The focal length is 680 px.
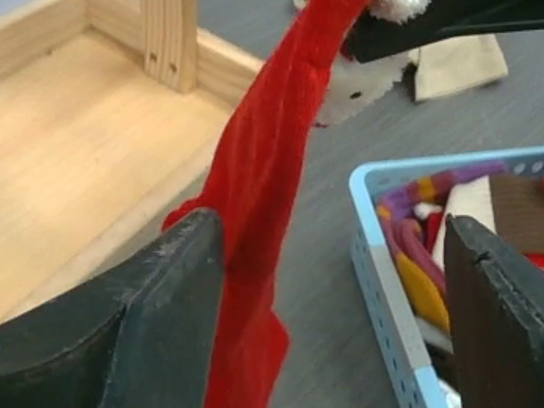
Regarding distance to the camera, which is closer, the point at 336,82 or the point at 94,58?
the point at 336,82

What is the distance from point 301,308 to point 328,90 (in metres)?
0.31

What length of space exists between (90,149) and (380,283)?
0.27 meters

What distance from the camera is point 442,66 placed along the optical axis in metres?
0.62

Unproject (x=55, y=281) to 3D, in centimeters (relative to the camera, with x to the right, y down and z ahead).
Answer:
(-12.2, 4.3, 40.5)

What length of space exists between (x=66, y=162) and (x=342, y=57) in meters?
0.41

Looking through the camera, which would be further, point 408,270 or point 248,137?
point 408,270

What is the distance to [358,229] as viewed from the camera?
0.46 meters

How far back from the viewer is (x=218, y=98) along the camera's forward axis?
585 mm

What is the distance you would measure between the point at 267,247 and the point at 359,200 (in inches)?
11.06

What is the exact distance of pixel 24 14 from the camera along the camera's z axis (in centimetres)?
57.3

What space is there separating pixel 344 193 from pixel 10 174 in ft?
0.81

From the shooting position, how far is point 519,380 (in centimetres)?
8.2

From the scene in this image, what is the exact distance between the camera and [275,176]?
0.13 metres

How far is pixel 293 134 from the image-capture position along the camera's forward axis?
12.8 cm

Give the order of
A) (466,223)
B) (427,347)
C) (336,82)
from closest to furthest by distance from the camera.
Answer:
(466,223), (336,82), (427,347)

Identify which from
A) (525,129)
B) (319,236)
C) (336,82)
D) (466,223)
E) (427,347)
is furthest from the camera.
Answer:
(525,129)

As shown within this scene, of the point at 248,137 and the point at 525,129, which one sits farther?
the point at 525,129

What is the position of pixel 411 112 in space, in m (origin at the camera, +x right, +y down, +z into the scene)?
(0.128, -0.084, 0.605)

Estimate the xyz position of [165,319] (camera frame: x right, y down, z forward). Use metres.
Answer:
(-0.015, 0.016, 0.101)

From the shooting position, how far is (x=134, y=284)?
10.3 cm

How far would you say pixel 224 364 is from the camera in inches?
6.67

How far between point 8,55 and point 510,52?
0.48 metres
